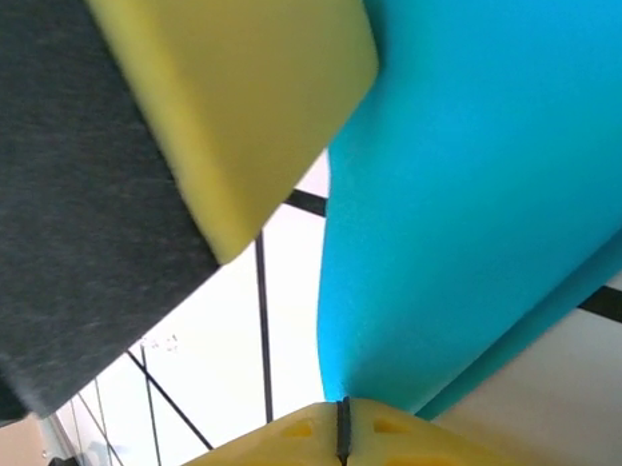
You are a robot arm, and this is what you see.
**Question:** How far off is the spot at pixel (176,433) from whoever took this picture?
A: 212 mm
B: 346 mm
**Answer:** A

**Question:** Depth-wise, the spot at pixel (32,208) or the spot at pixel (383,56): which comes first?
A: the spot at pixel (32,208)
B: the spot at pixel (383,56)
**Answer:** A

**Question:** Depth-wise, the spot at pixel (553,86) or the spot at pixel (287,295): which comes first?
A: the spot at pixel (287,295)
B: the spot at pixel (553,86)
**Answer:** B

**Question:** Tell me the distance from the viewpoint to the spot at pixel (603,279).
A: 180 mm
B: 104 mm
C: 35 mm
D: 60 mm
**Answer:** D

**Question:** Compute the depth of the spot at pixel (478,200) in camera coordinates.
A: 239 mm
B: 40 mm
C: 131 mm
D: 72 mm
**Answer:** D

